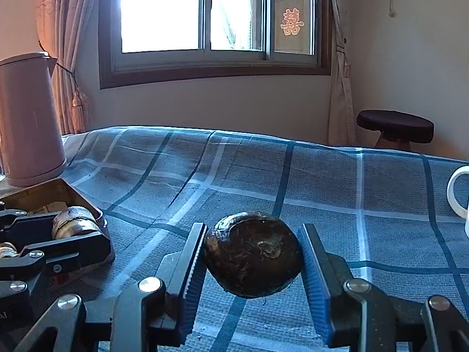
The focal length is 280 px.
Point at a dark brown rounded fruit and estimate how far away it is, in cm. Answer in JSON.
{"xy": [254, 259], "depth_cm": 9.9}
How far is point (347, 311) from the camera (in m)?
0.070
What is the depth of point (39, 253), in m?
0.105
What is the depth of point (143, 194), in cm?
37.7
